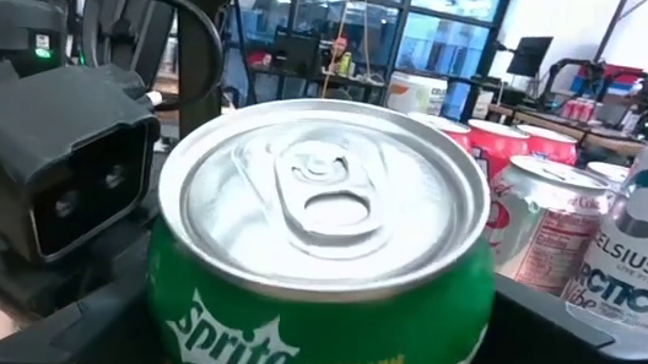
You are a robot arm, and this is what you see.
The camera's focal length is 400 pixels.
With one ping from a sonar on the camera, would it pick up the echo off the silver can @ 547,207 before the one off the green can @ 322,265?
No.
Seen from the camera, does reaching the green can @ 322,265 from its left put the hand between the silver can @ 547,207 and the green can @ 322,265?
No.
Does nudging the silver can @ 547,207 toward the left edge of the picture mean closing in on the green can @ 322,265 sideways?
Yes.
If I tell someone to run a cable straight from the camera to one object, which needs less cable, the silver can @ 547,207 or the green can @ 322,265?
The green can.
